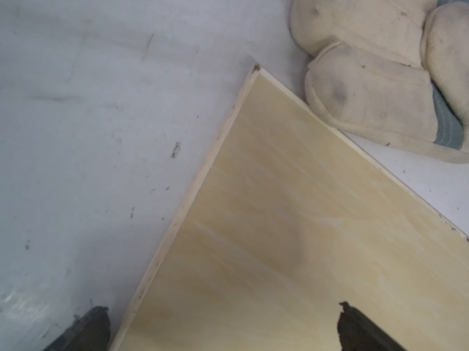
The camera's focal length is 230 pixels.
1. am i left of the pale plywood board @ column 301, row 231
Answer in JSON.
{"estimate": true}
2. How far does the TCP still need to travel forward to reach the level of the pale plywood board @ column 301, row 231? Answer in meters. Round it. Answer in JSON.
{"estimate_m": 0.04}
